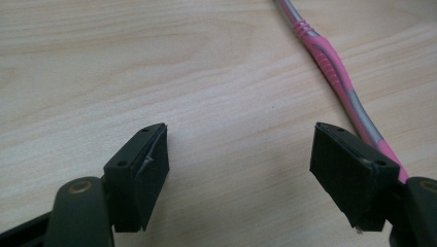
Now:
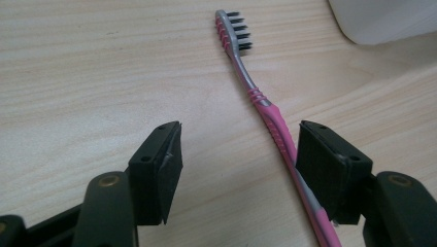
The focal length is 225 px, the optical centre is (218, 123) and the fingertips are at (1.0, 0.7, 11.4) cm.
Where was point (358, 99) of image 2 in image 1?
[406, 40]
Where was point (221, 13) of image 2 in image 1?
out of view
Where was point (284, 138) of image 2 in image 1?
[337, 68]
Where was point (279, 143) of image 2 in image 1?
[331, 74]
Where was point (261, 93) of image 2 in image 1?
[308, 24]
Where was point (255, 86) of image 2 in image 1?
[301, 18]
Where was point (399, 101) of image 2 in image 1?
out of view
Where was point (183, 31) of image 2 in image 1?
out of view
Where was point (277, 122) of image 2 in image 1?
[327, 51]
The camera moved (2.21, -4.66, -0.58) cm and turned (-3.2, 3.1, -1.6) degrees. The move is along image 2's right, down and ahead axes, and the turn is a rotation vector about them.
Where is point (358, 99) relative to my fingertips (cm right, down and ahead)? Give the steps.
In image 1: (406, 40)
Lens distortion: small
With the camera's turn undone = (406, 40) rotated by (3.2, -3.1, 1.6) degrees = (392, 34)
Shift in y = 34 − 99 = -65 px
Pixels from centre = 34 − 123 = -89 px
Depth = (focal length × move down − pixels from centre × move ahead) ÷ shift = (225 × (-4.66) − (-89) × (-0.58)) ÷ (-65) = (-1048.5 − 51.62) ÷ (-65) = -1100.12 ÷ (-65) = 16.9 cm
Right of the camera = (x − centre x) × depth ÷ focal length = (358 − 218) × 16.9 ÷ 225 = 10.5 cm
Down from the camera = (y − centre y) × depth ÷ focal length = (99 − 123) × 16.9 ÷ 225 = -1.8 cm
From the fingertips = (right, down, depth) − fingertips = (10.5, -1.8, 16.9) − (1.0, 0.7, 11.4) = (9.5, -2.5, 5.5) cm
Between the fingers? no
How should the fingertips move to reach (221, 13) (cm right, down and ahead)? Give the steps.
In image 1: out of view, so can't triangulate
Estimated depth ≈ 14.2 cm
Right of the camera = (x − centre x) × depth ÷ focal length = (221 − 218) × 14.2 ÷ 225 = 0.2 cm
Down from the camera = (y − centre y) × depth ÷ focal length = (13 − 123) × 14.2 ÷ 225 = -6.9 cm
From the fingertips = (right, down, depth) − fingertips = (0.2, -6.9, 14.2) − (1.0, 0.7, 11.4) = (-0.8, -7.6, 2.8) cm
Between the fingers? no
